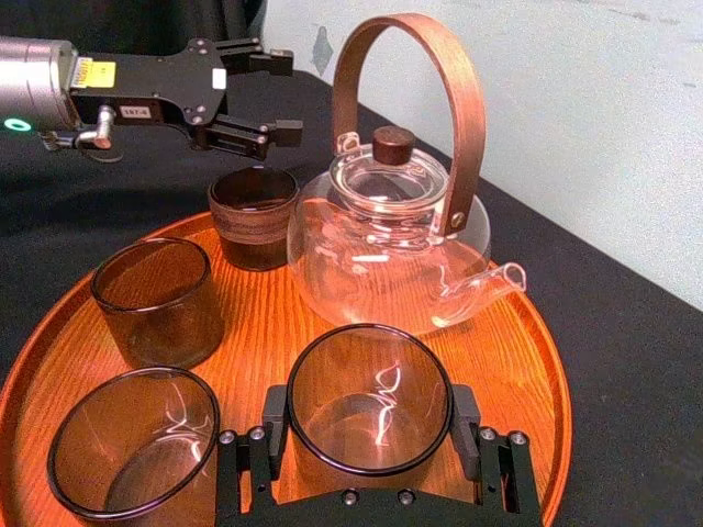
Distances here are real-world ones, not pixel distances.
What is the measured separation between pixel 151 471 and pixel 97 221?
0.914 ft

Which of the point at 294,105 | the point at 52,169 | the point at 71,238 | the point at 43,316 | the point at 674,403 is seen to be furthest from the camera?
the point at 294,105

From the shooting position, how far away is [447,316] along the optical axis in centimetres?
27.0

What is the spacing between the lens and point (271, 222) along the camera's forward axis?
32.1cm

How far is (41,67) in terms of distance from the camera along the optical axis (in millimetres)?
273

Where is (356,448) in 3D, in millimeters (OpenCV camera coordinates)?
(1, 83, 199)

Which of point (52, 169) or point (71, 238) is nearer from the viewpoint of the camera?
point (71, 238)

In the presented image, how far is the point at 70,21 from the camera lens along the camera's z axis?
77.9 cm

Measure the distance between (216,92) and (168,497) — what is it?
10.02 inches

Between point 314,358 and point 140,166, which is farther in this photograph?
point 140,166

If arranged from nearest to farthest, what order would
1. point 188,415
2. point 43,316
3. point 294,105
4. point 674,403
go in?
point 188,415, point 674,403, point 43,316, point 294,105

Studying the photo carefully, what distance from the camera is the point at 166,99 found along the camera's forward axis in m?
0.293

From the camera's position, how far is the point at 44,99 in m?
0.278

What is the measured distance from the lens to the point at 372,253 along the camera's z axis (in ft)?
0.864

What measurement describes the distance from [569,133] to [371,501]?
379 mm

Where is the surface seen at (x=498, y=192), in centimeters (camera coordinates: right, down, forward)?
(15.5, -8.4, 46.5)

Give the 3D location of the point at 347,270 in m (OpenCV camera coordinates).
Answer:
(-0.004, 0.000, 0.273)

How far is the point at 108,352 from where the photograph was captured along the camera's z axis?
0.285 metres

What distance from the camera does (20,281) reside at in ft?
1.122

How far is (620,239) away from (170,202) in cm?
42.8

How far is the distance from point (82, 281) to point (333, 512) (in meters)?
0.285

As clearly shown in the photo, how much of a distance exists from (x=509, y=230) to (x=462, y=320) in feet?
0.579

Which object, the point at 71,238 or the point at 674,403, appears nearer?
the point at 674,403
